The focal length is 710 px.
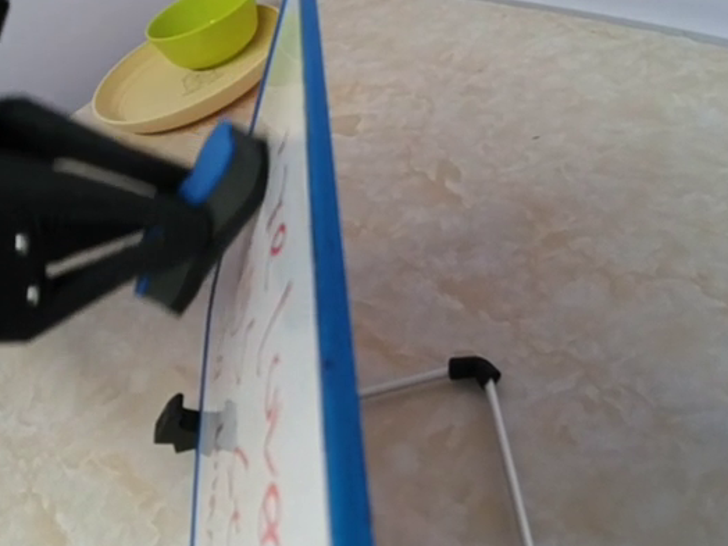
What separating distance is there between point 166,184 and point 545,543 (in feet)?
0.672

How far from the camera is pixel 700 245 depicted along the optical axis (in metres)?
0.350

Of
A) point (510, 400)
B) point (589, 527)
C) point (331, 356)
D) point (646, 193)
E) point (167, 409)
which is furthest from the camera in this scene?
point (646, 193)

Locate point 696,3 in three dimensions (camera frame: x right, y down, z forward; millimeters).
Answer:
(254, -204, 492)

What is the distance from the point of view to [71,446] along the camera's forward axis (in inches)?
15.00

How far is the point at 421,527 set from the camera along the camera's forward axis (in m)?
0.292

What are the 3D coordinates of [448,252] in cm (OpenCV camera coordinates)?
(4.8, -1.2, 40.1)

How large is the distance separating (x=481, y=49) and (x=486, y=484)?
14.43 inches

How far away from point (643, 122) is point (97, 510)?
39.2 centimetres

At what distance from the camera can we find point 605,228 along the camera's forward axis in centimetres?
37.7

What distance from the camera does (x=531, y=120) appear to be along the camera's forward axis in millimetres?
461

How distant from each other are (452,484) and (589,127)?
0.832 ft

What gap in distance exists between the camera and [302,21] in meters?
0.221

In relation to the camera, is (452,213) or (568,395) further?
(452,213)

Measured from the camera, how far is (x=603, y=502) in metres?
0.276

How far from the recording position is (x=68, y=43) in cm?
72.2

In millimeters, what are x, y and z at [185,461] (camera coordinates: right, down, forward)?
(-92, 98, 352)

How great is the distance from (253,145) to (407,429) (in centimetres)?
15.8

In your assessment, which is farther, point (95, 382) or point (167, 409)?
point (95, 382)

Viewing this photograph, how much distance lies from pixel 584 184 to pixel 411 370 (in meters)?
0.155

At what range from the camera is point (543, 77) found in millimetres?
492

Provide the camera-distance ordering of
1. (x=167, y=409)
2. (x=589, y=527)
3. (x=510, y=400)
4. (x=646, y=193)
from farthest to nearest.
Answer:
(x=646, y=193)
(x=167, y=409)
(x=510, y=400)
(x=589, y=527)

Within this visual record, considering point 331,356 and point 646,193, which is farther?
point 646,193
